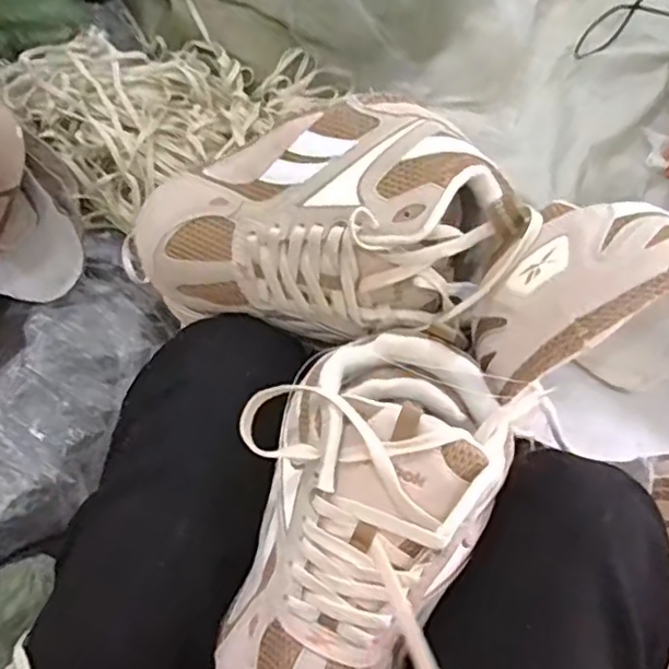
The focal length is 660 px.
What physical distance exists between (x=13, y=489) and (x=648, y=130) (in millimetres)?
969

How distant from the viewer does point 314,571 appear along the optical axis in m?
0.340

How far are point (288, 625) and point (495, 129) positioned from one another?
0.813 m

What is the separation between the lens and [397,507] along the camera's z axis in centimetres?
32.8

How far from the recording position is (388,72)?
0.967m

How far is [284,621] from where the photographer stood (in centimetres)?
34.3

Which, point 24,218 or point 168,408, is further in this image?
point 24,218

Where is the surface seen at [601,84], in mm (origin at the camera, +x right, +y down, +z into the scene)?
(417, -390, 1034)

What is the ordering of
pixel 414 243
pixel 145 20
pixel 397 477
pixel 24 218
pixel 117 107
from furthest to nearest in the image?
pixel 145 20 → pixel 117 107 → pixel 24 218 → pixel 414 243 → pixel 397 477

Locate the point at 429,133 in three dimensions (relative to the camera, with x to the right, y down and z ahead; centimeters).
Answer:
(5.4, -11.4, 37.5)

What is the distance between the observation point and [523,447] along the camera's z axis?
386mm

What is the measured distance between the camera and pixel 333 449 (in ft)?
1.112

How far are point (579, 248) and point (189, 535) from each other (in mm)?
276

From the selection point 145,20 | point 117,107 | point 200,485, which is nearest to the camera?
point 200,485

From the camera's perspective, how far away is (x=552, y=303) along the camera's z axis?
13.40 inches

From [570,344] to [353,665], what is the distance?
0.194 m

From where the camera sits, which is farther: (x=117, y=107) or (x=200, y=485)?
(x=117, y=107)

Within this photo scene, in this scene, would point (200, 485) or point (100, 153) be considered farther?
point (100, 153)

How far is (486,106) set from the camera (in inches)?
39.53

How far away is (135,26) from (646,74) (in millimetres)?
792

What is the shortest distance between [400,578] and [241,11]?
2.700ft

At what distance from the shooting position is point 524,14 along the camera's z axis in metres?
1.012

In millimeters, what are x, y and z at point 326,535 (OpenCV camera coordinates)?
(-4, 103, 340)
